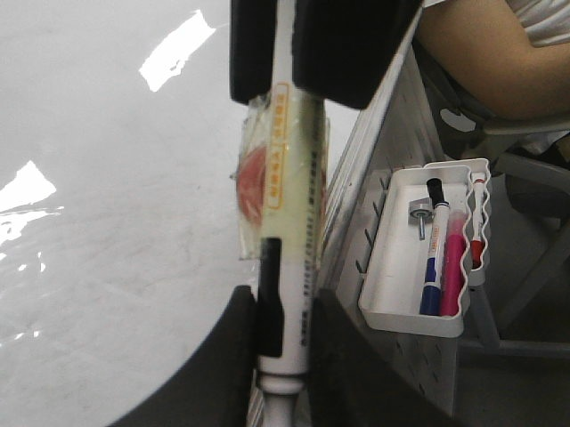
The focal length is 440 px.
Of pixel (208, 208) and the white tray at pixel (393, 268), the one sitting further away is the white tray at pixel (393, 268).
Pixel (490, 346) is more remote from the camera than the blue marker at pixel (433, 258) by 0.507 metres.
The photo places pixel (517, 108) at a depth of 0.595 metres.
Weighing pixel (280, 252) against pixel (344, 221) for camera distance, the nearer is pixel (280, 252).
The scene depth at pixel (537, 76) is 0.557 metres.
Between the white tray at pixel (393, 268) and the blue marker at pixel (433, 258), the distance is 0.039 metres.
The camera sees pixel (386, 307) at a depth of 0.397 metres.
